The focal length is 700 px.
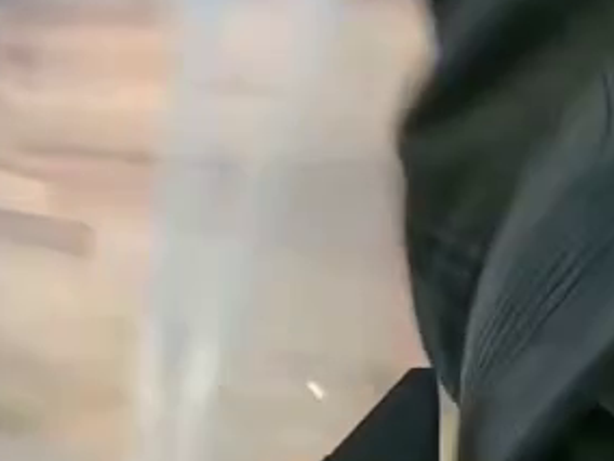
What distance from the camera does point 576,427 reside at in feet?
0.27

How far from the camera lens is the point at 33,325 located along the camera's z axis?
51.4 centimetres

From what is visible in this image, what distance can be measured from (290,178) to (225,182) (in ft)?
0.16

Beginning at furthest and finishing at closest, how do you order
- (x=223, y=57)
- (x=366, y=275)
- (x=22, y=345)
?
(x=22, y=345) > (x=223, y=57) > (x=366, y=275)

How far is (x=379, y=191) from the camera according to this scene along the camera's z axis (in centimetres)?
35.4

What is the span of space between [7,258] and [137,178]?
5.55 inches

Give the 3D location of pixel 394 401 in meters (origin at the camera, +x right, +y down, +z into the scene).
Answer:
(0.011, 0.022, 0.088)

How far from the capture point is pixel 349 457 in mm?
73

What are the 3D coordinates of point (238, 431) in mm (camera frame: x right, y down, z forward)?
(-36, 110, 388)

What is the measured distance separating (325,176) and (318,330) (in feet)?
0.26

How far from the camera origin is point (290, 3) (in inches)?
16.12

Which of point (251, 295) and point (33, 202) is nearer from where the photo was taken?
point (251, 295)

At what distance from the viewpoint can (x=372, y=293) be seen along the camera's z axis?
0.35 metres

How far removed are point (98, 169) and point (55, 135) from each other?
5.6 cm

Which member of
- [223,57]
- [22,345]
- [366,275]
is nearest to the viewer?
[366,275]

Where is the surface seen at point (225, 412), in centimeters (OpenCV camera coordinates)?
(-4.4, 10.1, 39.6)

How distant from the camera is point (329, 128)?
1.247ft

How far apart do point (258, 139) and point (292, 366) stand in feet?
0.42

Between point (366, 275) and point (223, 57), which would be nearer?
point (366, 275)

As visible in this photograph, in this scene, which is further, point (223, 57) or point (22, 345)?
point (22, 345)

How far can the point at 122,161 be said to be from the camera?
48.0 cm

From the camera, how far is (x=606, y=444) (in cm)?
7.2

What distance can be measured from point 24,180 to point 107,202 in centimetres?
9.4
